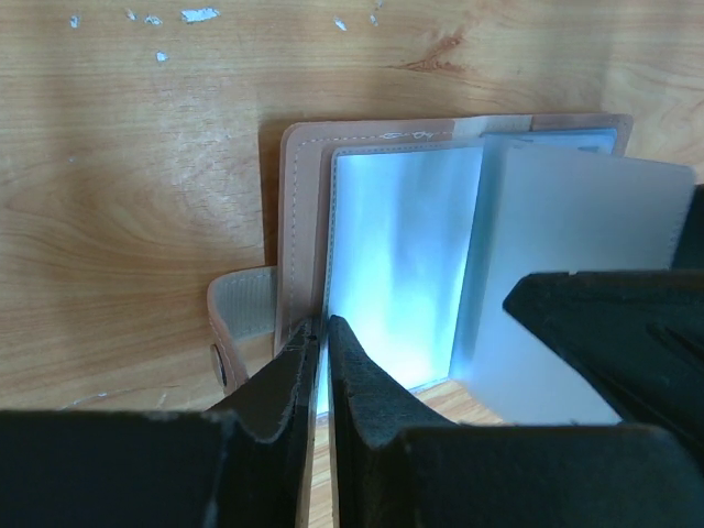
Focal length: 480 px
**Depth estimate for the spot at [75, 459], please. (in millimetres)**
30

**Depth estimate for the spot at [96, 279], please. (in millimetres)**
114

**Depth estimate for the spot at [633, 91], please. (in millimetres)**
208

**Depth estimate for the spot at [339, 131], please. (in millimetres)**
133

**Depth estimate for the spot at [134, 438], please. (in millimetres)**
32

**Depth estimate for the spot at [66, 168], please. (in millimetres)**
103

